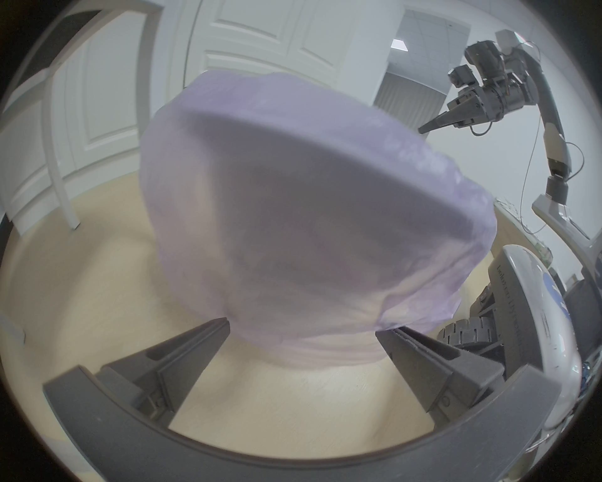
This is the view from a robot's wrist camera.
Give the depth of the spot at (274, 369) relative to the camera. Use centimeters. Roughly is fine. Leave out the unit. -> 18
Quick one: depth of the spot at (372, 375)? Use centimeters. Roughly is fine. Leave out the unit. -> 19
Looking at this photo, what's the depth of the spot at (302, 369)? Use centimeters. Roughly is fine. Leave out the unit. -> 19
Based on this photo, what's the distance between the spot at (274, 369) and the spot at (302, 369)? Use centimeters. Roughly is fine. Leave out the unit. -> 4
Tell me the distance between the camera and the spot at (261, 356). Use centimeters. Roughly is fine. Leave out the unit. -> 19
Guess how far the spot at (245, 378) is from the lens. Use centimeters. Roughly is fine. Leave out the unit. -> 16
